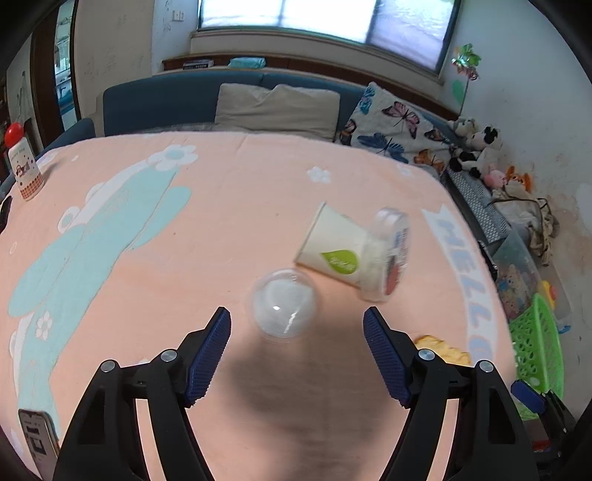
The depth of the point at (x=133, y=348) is 0.15m.
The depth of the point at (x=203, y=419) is 0.13m.
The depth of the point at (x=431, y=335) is 0.21m.
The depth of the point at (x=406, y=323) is 0.21m.
